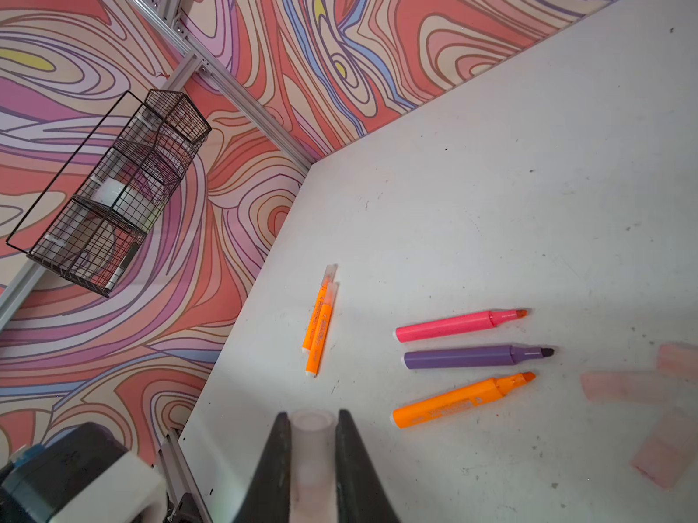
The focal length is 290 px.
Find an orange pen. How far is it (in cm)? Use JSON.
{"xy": [488, 390], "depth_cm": 22.7}
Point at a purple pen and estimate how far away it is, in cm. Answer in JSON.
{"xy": [505, 354], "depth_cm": 23.0}
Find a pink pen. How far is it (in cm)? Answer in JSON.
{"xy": [476, 321], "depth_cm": 26.0}
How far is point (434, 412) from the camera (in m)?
0.251
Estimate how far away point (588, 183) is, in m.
0.260
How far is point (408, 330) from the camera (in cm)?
30.6
